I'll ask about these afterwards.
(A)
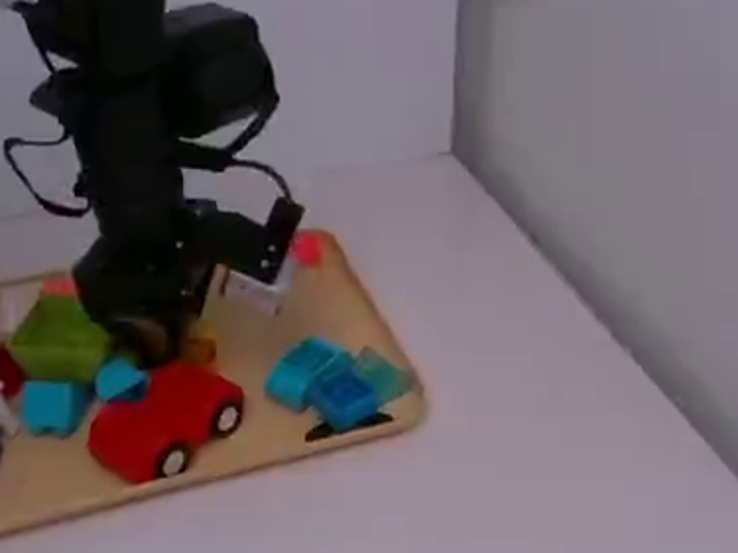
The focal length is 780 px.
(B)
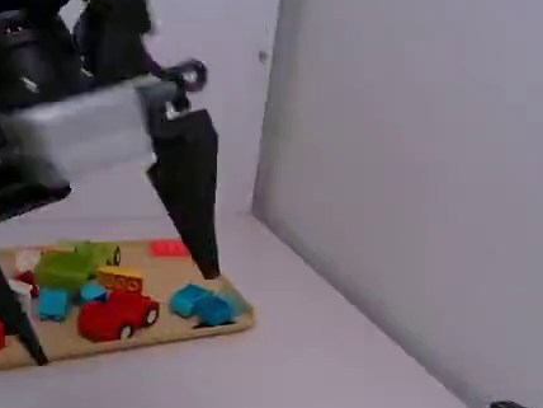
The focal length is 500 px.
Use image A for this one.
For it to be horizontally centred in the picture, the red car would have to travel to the right.
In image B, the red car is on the left.
